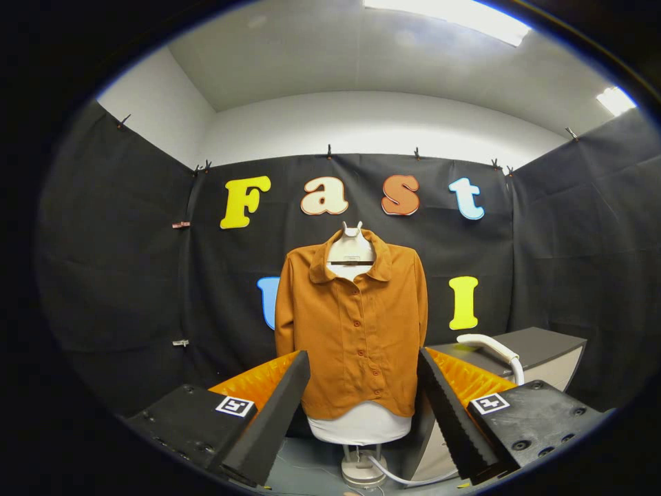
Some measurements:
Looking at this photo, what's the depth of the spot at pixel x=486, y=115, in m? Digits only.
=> 1.425
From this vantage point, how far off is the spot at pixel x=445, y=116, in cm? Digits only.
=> 142.6
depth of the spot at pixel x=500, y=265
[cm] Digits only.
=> 96.8
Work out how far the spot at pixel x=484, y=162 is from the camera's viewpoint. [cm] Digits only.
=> 114.9
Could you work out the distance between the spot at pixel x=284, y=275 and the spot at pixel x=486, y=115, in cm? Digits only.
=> 239.4
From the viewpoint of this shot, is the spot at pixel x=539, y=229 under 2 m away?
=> yes
